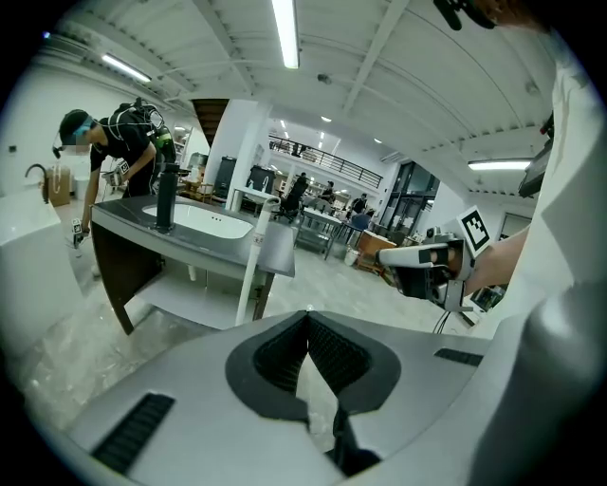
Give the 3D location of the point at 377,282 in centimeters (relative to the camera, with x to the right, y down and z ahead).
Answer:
(136.2, 74.6, 242.2)

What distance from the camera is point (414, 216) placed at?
176.54 inches

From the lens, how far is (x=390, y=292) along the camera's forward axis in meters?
2.165

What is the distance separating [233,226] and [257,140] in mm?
2637

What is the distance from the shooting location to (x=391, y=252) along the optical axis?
0.185 metres

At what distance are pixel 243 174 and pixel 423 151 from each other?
143.85 inches

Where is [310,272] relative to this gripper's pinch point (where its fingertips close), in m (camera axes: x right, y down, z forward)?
(0.086, 0.379, 1.862)

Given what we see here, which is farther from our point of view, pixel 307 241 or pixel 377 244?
pixel 307 241

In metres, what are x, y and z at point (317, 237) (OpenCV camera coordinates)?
(0.281, -0.087, 2.995)

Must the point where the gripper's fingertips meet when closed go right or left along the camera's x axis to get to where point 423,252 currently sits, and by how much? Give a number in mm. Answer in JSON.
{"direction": "right", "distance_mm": 158}

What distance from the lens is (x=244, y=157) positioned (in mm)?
2320

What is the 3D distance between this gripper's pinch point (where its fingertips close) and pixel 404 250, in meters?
0.155

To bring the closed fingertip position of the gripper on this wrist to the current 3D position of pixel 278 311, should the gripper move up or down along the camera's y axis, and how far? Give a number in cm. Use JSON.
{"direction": "down", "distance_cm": 53.4}

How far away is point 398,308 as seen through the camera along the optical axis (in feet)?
5.703

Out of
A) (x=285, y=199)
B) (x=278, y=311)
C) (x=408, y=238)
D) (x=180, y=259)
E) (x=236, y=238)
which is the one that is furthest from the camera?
(x=408, y=238)

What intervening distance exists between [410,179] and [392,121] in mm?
4372

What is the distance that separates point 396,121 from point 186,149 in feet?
18.661

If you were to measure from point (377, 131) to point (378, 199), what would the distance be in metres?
3.617

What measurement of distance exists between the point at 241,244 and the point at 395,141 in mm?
3448

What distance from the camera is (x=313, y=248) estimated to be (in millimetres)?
2988

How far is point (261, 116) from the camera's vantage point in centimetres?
212.5

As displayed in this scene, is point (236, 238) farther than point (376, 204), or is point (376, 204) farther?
point (376, 204)

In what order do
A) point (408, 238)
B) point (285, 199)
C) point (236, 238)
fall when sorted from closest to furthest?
point (236, 238), point (285, 199), point (408, 238)

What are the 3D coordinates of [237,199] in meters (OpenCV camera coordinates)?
(-1.209, -0.770, 2.433)

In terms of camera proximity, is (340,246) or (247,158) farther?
(340,246)

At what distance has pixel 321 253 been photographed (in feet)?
9.335

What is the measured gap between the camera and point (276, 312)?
3.632 ft
